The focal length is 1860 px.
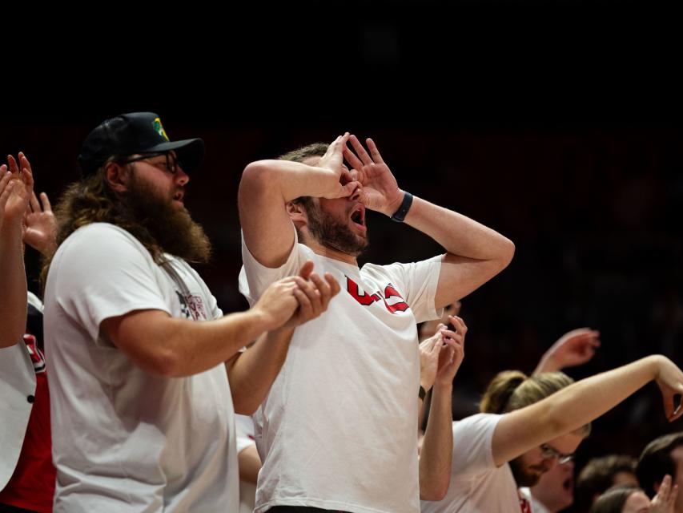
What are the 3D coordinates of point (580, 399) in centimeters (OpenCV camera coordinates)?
(87, 52, 677)

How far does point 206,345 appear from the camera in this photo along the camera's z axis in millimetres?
3977

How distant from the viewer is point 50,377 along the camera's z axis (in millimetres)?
4329

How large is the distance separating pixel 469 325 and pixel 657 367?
32.5ft

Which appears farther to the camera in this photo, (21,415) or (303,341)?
(21,415)

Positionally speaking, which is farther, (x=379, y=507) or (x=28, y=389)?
(x=28, y=389)

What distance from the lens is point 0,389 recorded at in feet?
20.4

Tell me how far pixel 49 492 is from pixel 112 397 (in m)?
2.29

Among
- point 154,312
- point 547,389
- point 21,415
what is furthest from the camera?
point 547,389

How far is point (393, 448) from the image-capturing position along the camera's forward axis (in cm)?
492

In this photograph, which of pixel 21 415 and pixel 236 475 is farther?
pixel 21 415

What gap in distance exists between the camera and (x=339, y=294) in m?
5.16

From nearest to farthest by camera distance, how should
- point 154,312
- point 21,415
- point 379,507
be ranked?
point 154,312, point 379,507, point 21,415

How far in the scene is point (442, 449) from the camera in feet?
21.1

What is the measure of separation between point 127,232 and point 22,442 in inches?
78.9

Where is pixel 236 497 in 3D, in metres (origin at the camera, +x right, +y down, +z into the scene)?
(-0.25, 0.57, 4.43)

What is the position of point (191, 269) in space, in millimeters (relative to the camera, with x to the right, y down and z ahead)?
(-397, 35, 4932)

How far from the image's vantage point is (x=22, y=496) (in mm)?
6245

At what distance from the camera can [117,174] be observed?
186 inches

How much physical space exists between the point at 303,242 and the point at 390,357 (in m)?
0.73

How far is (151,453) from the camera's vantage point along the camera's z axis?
4103 millimetres

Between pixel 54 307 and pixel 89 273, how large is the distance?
0.20 m

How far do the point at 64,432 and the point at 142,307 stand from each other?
41 cm
